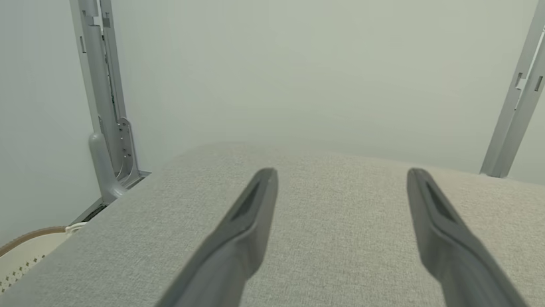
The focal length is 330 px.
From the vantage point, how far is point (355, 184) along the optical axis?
16.57 inches

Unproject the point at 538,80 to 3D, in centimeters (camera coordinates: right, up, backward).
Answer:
(59.1, 16.6, -62.7)

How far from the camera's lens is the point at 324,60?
0.74 meters

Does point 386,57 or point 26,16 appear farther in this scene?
point 386,57

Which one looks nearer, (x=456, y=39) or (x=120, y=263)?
(x=120, y=263)

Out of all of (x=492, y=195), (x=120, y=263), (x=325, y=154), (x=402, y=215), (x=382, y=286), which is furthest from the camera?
(x=325, y=154)

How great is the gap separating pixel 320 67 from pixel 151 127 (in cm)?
48.7

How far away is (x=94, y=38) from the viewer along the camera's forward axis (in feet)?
2.56

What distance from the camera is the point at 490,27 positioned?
616 mm

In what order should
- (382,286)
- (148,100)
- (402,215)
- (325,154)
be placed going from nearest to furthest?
(382,286), (402,215), (325,154), (148,100)

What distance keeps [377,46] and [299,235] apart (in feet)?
1.74

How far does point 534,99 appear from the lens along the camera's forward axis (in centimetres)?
64.2

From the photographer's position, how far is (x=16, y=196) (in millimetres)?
635

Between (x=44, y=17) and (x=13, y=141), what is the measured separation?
227 mm

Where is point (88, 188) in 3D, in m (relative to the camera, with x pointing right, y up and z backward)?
(-0.423, -0.082, -0.826)

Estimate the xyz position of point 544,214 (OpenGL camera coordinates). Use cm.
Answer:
(35.0, -7.9, -35.9)

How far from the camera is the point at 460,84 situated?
0.68 metres

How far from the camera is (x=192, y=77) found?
842 mm

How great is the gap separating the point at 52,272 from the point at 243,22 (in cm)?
61.0

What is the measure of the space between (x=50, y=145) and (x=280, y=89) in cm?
48.0

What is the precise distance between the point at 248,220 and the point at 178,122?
862 millimetres

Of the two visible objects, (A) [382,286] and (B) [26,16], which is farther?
(B) [26,16]

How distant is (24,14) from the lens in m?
0.60
